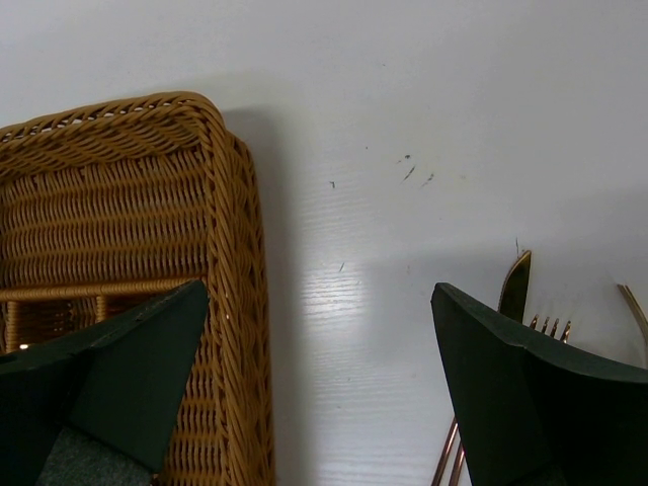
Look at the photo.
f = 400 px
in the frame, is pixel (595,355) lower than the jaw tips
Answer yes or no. yes
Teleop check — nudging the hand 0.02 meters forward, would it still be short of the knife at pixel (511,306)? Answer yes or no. yes
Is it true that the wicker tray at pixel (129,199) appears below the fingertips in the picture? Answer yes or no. no
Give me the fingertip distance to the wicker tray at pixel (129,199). 0.247 meters
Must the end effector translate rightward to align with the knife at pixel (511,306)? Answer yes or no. yes
